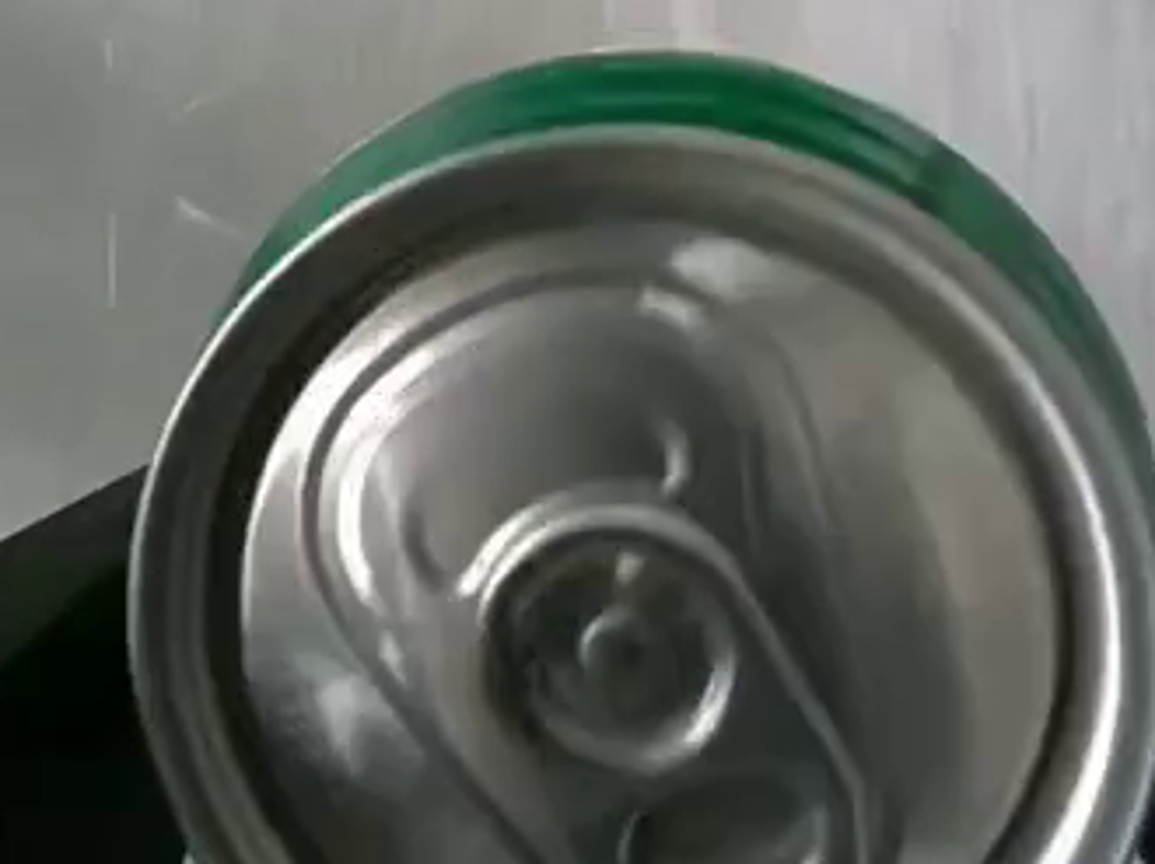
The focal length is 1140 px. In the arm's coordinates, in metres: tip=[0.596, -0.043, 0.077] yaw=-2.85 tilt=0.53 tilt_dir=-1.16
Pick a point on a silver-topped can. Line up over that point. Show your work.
Silver-topped can: at (652, 603)
Where the gripper would land: (658, 473)
Offset right in the image ≈ -0.001 m
Offset up in the image ≈ -0.008 m
Image right, in the arm's axes = (cos(yaw), sin(yaw)) = (cos(-2.85), sin(-2.85)) = (-0.958, -0.287)
Image up, in the arm's axes = (-sin(yaw), cos(yaw)) = (0.287, -0.958)
Move = offset right × image right + offset up × image up = -0.001 × (-0.958, -0.287) + (-0.008) × (0.287, -0.958) = (-0.001, 0.008) m
New position = tip + move = (0.596, -0.043) + (-0.001, 0.008) = (0.595, -0.035) m
Distance to move = √((-0.001)² + 0.008²) = 0.008 m
Lined up before the move (within 0.02 m)? 0.008 < 0.02, so yes
